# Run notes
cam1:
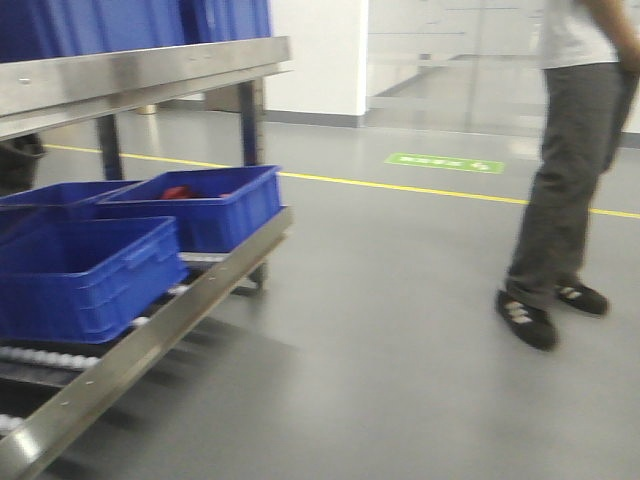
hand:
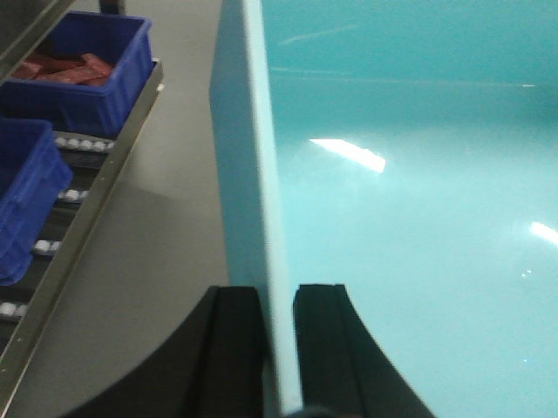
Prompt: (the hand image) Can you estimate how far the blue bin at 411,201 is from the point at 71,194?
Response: ~1104 millimeters

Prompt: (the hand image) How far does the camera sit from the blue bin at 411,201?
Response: ~229 millimeters

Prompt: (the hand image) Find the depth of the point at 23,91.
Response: ~1212 millimeters

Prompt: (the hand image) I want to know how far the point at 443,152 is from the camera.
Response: ~236 millimeters

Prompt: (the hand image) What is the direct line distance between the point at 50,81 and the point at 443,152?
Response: ~1254 millimeters

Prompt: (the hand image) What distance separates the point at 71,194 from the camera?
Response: ~1156 millimeters

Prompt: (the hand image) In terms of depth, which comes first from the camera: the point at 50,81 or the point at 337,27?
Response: the point at 337,27

